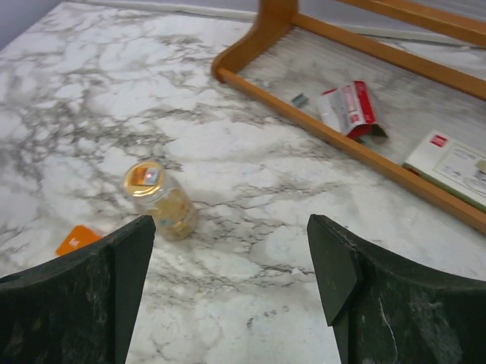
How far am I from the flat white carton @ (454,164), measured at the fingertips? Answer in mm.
256 millimeters.
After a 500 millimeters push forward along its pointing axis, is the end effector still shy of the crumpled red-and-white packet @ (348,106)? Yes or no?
No.
